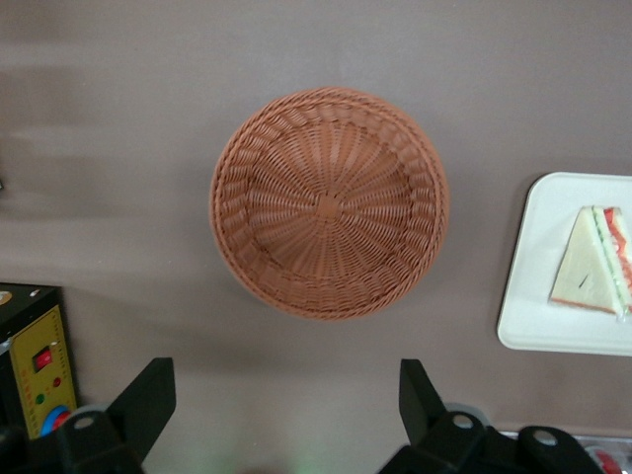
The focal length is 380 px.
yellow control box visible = 1
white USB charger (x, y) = No white USB charger in this image
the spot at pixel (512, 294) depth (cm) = 55.6
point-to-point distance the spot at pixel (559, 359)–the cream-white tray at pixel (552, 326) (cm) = 6.5
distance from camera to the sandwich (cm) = 53.8
